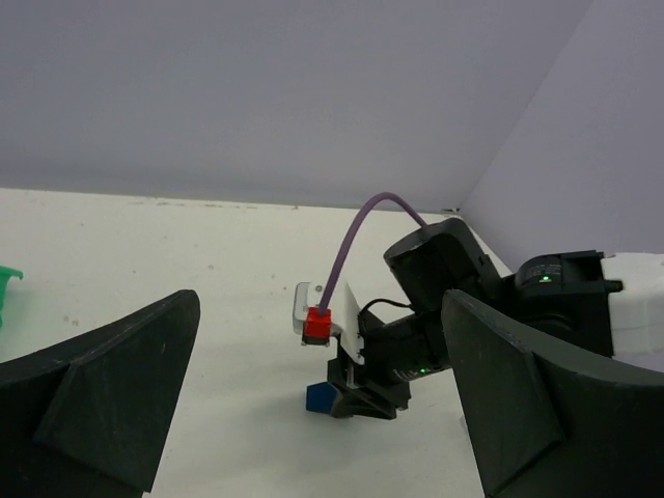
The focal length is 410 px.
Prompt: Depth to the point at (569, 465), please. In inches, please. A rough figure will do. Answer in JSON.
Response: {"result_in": 3}

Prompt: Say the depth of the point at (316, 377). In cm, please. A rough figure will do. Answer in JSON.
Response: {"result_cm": 47}

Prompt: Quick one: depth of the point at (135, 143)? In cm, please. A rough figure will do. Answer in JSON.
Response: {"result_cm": 61}

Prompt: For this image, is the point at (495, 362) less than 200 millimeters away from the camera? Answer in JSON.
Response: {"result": true}

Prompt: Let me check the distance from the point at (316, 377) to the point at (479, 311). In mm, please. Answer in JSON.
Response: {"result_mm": 378}

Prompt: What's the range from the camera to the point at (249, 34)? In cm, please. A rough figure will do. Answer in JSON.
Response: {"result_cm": 56}

